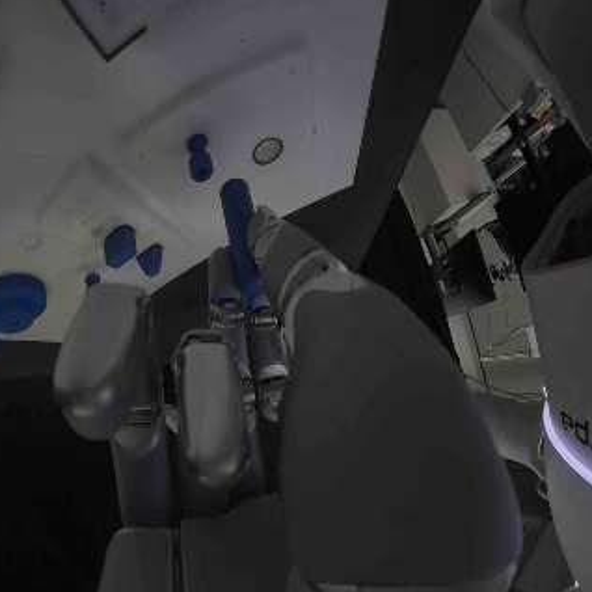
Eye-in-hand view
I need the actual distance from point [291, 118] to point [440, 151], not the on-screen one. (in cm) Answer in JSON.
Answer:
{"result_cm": 142.7}
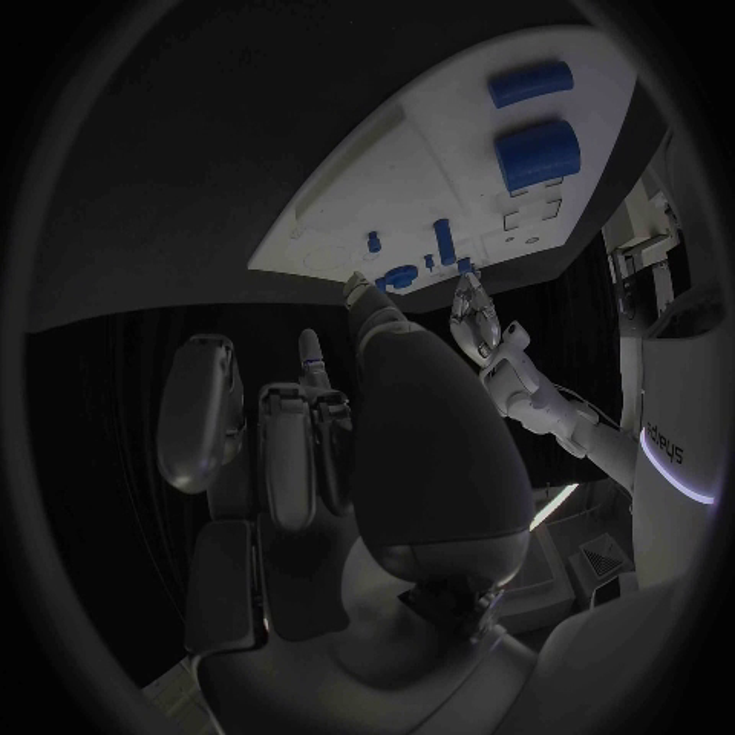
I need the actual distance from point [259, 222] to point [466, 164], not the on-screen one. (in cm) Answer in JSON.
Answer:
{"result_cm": 18.5}
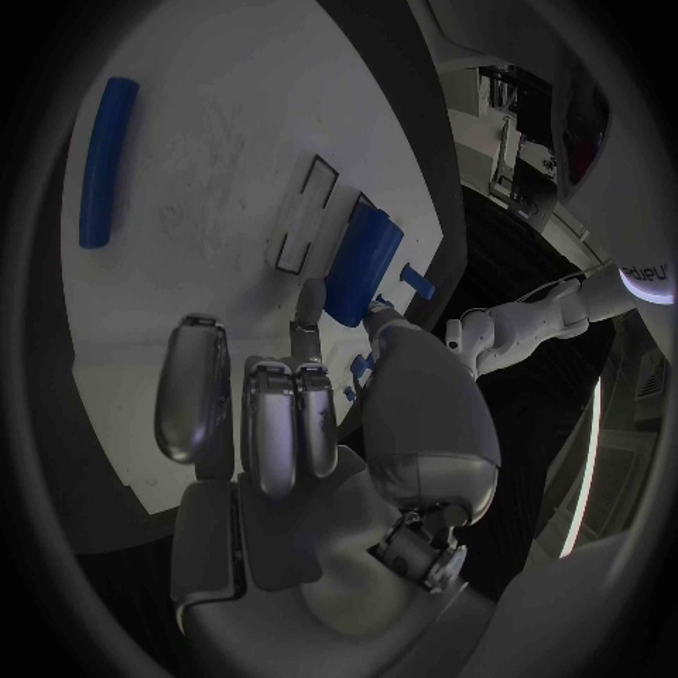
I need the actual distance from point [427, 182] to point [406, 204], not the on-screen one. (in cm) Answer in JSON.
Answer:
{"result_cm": 4.8}
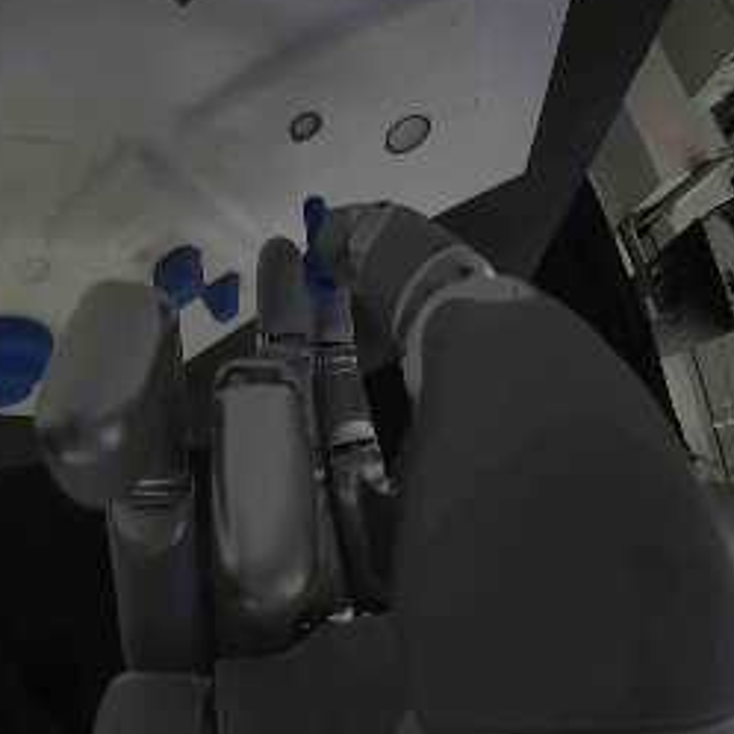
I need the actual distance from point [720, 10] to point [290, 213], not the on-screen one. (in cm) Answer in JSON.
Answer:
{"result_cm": 104.7}
